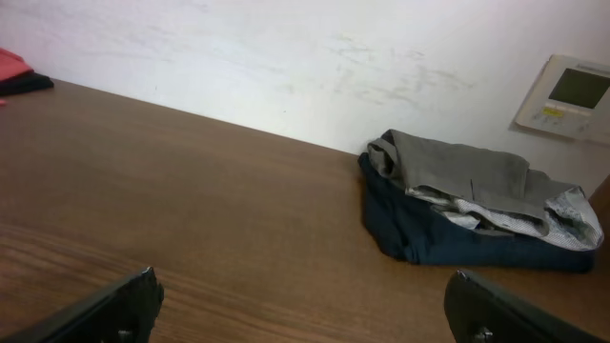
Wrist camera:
How far is the wall panel at (572, 90) from where the picture was taken? No need to be exact. Answer in a sentence. It's roughly 52 centimetres from the lens.
distance camera the spot at (308, 291)
No need to be exact. Answer in a sentence. The camera is 31 centimetres from the spot at (308, 291).
Does the camera see the spot at (97, 67) from a shorter distance than the spot at (457, 175)? (yes/no) No
What distance is the spot at (99, 150) from the camera at? No need to be exact. Answer in a sentence. The depth is 45 centimetres.
How far away from the viewer does the spot at (524, 64) sit? No need to be exact. Answer in a sentence. I'd say 52 centimetres.
I'm trying to figure out if the spot at (589, 318) or the spot at (363, 109) is closer to the camera. Which? Answer in a sentence. The closer one is the spot at (589, 318).
